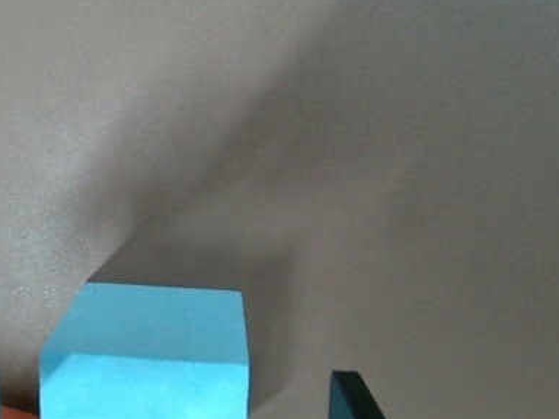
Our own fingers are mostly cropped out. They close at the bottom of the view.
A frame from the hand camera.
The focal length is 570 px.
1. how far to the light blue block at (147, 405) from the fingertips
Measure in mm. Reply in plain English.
The straight-line distance between the gripper tips and the light blue block at (147, 405) is 5 millimetres.
